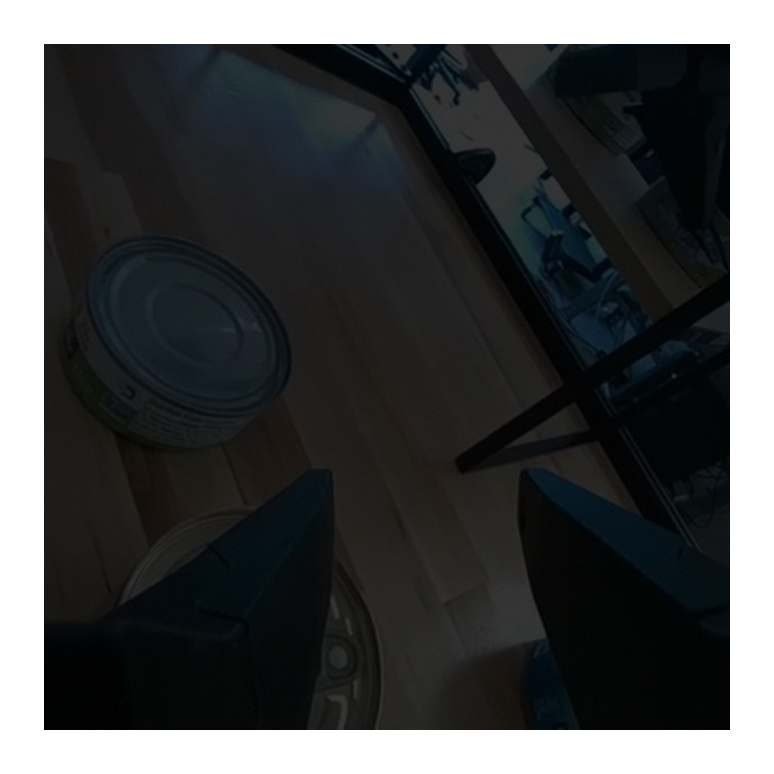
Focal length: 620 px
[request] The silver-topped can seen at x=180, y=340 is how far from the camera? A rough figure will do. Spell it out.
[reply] nine inches
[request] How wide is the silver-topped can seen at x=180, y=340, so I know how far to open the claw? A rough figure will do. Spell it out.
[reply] three inches
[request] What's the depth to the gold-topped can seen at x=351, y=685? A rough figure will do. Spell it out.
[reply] seven inches
